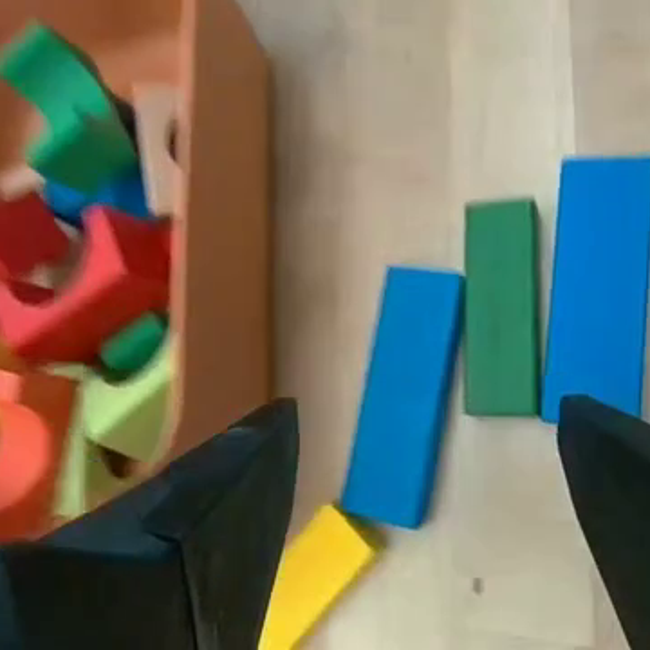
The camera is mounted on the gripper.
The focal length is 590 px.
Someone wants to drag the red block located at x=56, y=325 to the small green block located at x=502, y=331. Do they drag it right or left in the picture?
right
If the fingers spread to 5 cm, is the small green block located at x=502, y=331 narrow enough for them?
yes
